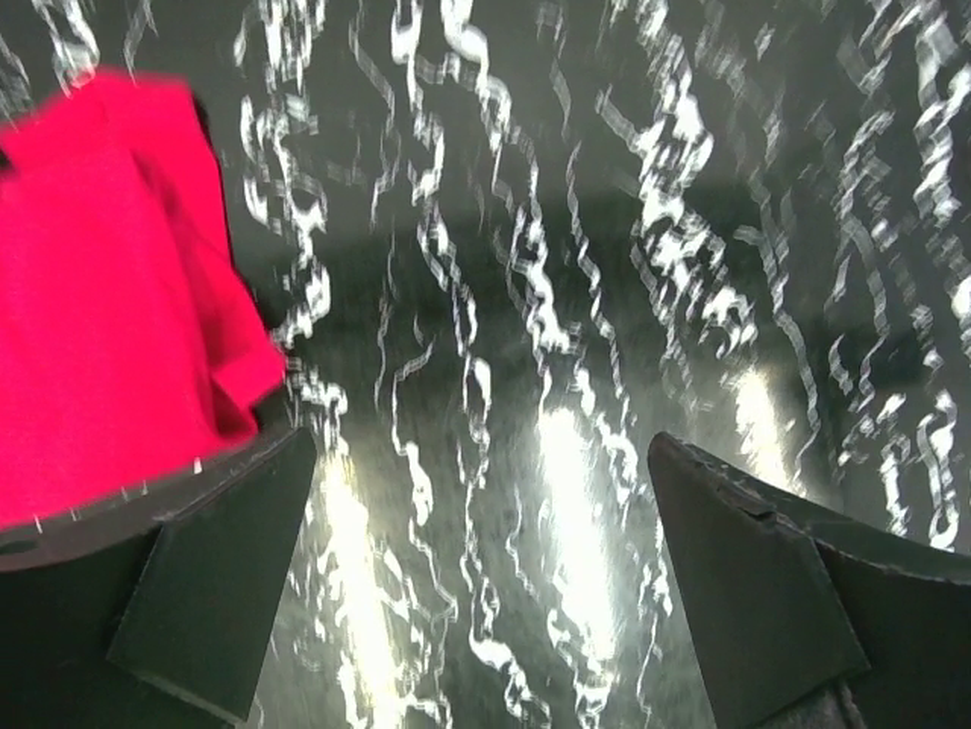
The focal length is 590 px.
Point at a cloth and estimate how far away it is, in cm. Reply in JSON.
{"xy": [140, 357], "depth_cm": 35.3}
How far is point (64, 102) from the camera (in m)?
0.383
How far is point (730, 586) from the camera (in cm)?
10.3
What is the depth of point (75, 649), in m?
0.066
